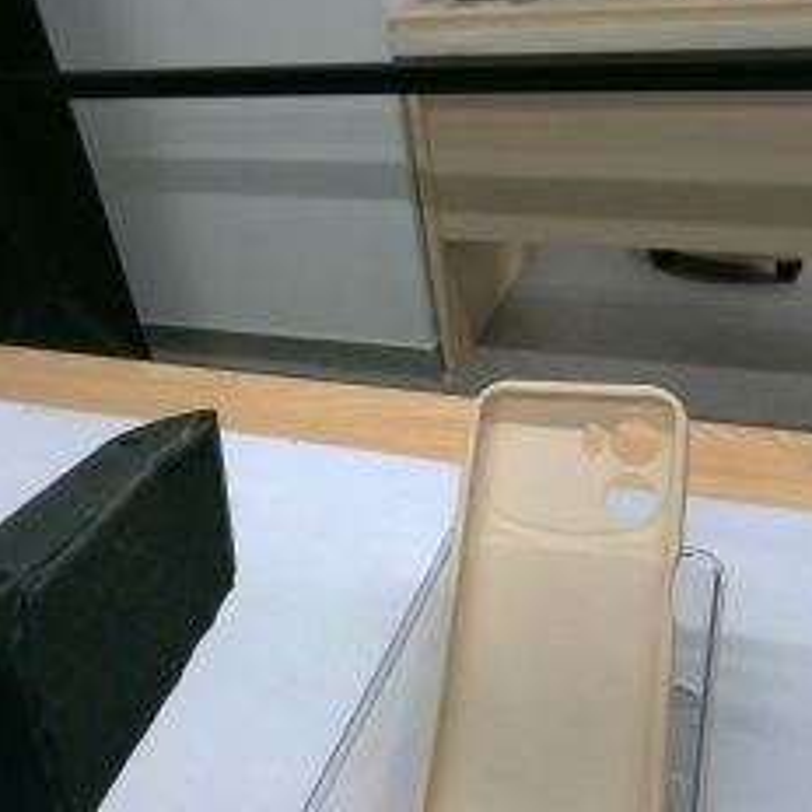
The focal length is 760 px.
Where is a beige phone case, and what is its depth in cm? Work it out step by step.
Pixel: (554, 659)
Opposite edges: (452, 593), (668, 607)
Span in the image = √((668 - 452)² + (607 - 593)²) = 216 px
Physical span ≈ 7.5 cm
Depth = focal length × physical span / span in the image = 760 × 7.5 / 216 = 26.4 cm
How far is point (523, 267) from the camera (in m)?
2.22
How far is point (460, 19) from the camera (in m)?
1.29
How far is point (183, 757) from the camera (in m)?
0.29
